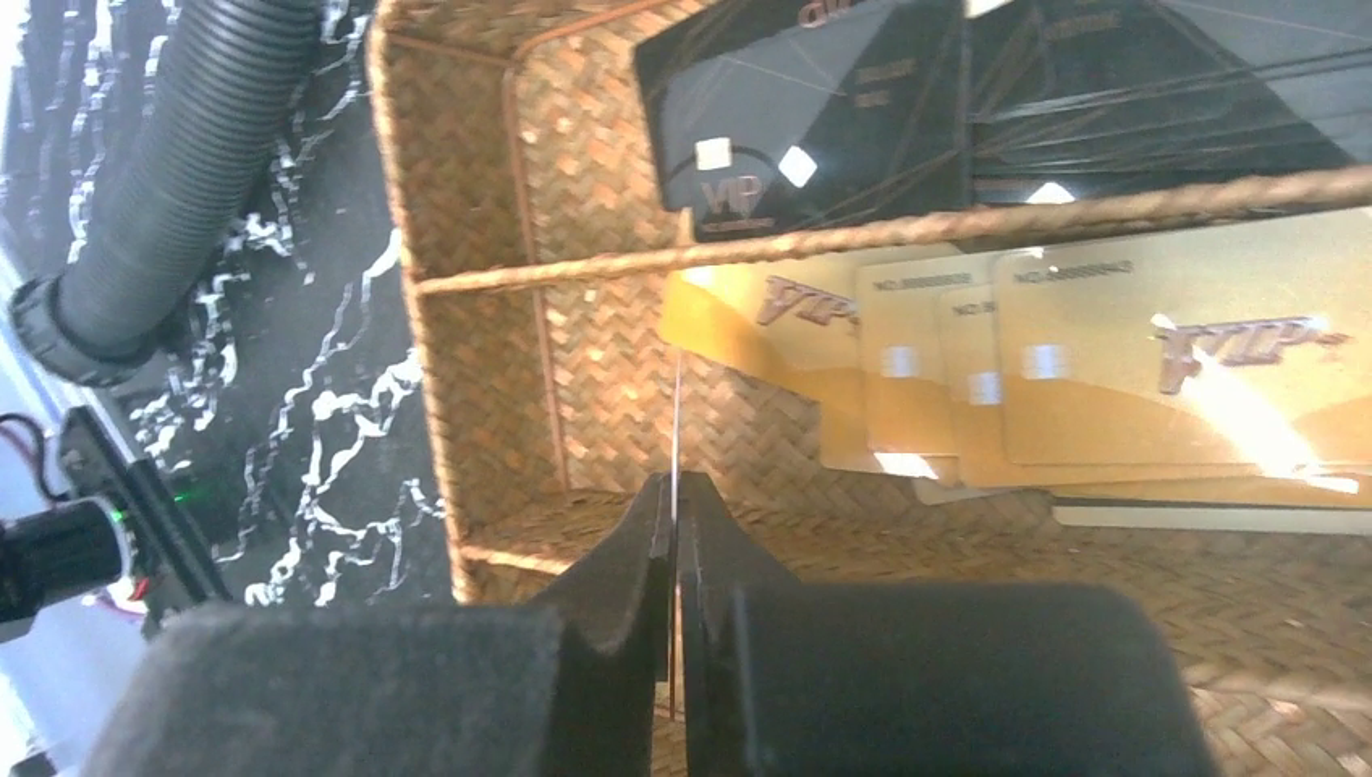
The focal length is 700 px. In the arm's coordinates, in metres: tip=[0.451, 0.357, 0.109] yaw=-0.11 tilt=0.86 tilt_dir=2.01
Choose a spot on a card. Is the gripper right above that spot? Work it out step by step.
Card: pixel (1188, 335)
Where the gripper would land: (812, 418)
Offset right in the image ≈ 0.093 m
Offset up in the image ≈ 0.031 m
Image right, in the arm's axes = (cos(yaw), sin(yaw)) = (cos(-0.11), sin(-0.11)) = (0.994, -0.110)
Image up, in the arm's axes = (-sin(yaw), cos(yaw)) = (0.110, 0.994)
Move = offset right × image right + offset up × image up = 0.093 × (0.994, -0.110) + 0.031 × (0.110, 0.994) = (0.096, 0.021) m
Goal = tip + move = (0.451, 0.357) + (0.096, 0.021) = (0.547, 0.378) m
Length of the move = √(0.096² + 0.021²) = 0.098 m
Lined up (within 0.02 m)? 0.098 ≥ 0.02, so no
